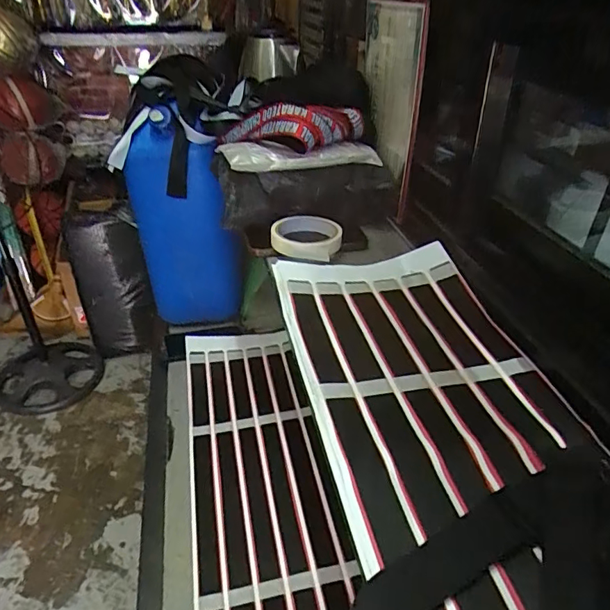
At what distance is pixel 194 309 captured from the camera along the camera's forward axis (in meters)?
1.02

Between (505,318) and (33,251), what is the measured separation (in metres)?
2.59

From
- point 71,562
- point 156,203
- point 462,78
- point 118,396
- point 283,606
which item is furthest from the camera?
point 118,396

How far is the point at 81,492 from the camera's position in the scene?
1621 mm

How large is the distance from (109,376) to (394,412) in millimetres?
1906

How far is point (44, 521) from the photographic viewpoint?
5.087 feet

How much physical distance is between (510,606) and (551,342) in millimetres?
254

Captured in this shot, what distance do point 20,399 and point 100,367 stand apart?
325 mm

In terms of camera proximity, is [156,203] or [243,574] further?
[156,203]

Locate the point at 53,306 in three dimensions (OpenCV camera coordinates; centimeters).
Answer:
(-124.2, 0.9, 244.6)

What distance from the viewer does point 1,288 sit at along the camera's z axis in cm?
250.2

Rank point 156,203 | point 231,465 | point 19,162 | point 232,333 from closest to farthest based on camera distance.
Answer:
point 231,465, point 156,203, point 232,333, point 19,162

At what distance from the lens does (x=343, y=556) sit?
604 mm

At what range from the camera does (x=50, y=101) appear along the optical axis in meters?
2.36

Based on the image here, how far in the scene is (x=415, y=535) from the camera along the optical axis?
1.034 ft

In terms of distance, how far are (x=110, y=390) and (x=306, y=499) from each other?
1568 millimetres

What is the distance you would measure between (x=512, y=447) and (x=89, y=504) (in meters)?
1.56

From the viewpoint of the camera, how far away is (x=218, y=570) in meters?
0.60

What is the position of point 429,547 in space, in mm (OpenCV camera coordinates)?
(77, 151, 308)

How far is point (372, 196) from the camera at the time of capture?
72.1 centimetres

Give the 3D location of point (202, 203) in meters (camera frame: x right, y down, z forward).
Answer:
(-0.176, -0.173, 0.849)

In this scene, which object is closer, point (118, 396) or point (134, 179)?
point (134, 179)

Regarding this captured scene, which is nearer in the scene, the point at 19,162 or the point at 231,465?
the point at 231,465
